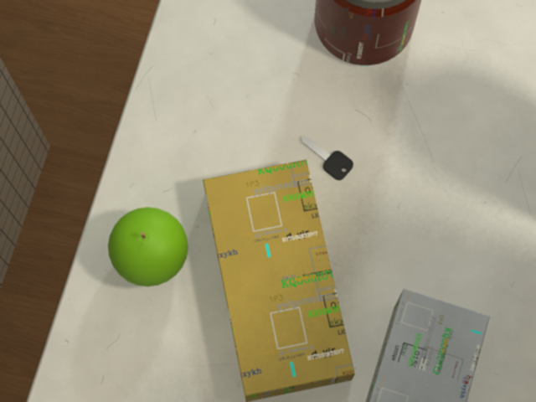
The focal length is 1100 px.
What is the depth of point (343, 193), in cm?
91.8
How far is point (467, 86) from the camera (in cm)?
94.6
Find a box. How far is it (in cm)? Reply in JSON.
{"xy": [277, 280], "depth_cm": 85.9}
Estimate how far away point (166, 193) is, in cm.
91.9
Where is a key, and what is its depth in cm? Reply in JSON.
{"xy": [331, 160], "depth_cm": 92.3}
